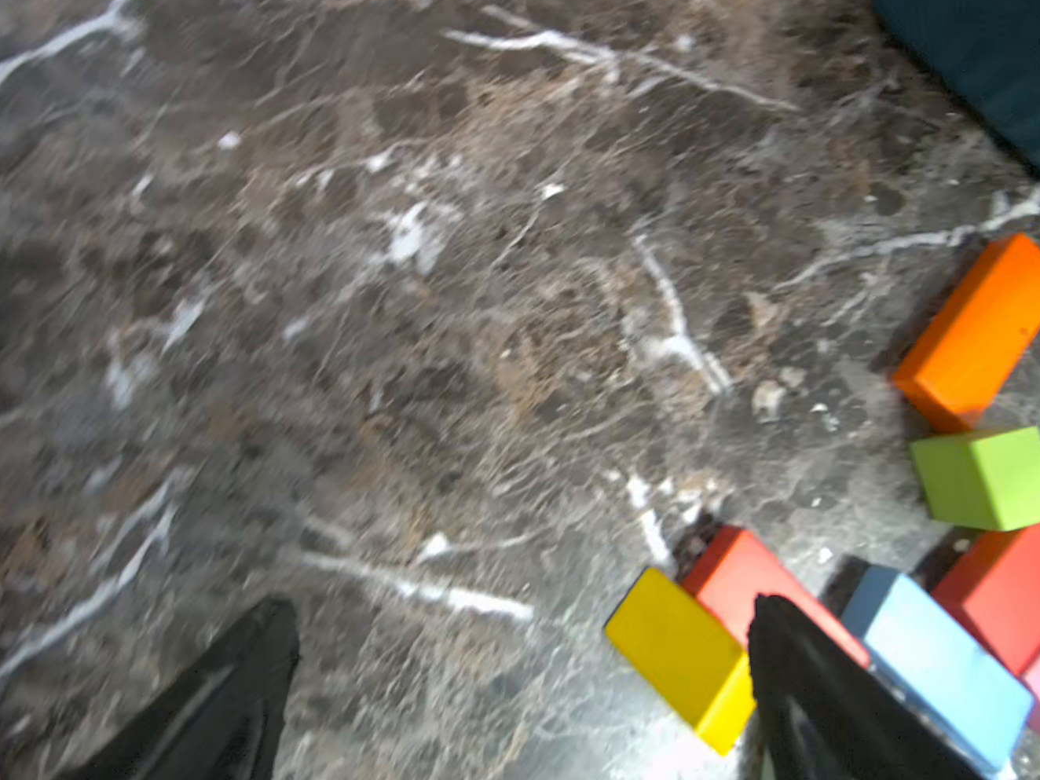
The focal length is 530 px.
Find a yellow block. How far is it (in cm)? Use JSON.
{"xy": [665, 633], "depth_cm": 18.1}
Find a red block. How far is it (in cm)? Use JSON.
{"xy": [1027, 574], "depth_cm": 19.7}
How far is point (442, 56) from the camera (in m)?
0.24
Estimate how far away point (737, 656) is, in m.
0.17
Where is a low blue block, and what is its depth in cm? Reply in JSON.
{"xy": [932, 659], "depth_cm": 18.7}
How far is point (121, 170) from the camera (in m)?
0.21
